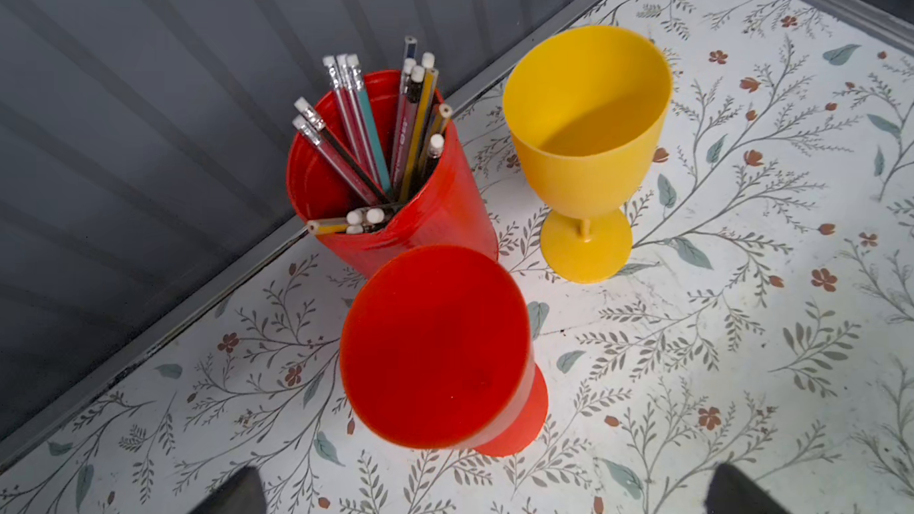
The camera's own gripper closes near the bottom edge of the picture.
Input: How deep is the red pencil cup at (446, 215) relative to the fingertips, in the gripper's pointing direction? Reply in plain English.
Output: It's 7.1 in.
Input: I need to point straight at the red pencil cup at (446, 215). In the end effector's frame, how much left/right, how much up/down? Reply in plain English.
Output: Go 0.8 in to the left and 0.8 in down.
